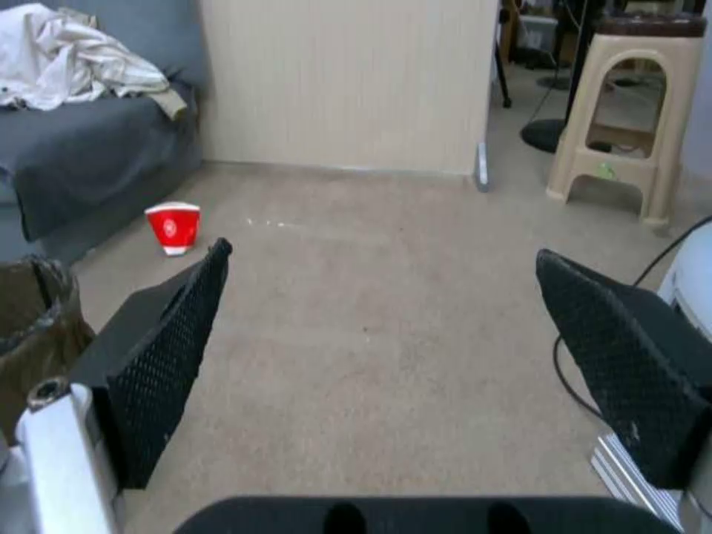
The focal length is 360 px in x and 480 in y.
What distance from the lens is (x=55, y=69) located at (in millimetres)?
1131

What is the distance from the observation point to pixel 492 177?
4.811 feet

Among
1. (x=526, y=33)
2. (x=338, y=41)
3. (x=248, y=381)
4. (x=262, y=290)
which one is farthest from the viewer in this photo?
(x=526, y=33)

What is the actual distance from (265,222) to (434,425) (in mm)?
782

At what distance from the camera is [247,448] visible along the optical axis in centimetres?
61.4

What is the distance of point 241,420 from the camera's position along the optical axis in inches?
25.78

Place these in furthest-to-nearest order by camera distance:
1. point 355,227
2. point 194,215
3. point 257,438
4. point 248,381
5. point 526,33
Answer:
point 526,33 > point 355,227 > point 194,215 > point 248,381 > point 257,438

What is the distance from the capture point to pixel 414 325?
836mm

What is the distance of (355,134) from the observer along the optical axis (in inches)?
58.51

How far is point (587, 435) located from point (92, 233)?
1.303 meters

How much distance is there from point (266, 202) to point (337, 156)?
370 millimetres

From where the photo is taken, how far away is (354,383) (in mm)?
716

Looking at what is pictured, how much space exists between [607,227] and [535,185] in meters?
0.307

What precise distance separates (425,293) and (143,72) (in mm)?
1113

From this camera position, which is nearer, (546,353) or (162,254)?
(546,353)

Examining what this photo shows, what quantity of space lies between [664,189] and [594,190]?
266mm

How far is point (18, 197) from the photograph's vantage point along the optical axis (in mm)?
851

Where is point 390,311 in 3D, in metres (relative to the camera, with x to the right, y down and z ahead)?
(0.074, 0.078, 0.873)

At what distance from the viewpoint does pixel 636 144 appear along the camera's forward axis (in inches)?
53.83

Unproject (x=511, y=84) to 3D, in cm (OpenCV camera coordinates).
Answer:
(118.5, -107.5, 283.4)

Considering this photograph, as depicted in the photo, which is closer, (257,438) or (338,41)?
(257,438)

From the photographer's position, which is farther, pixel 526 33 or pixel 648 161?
pixel 526 33

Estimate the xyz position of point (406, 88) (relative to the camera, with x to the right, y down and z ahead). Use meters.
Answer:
(0.179, -0.515, 1.395)
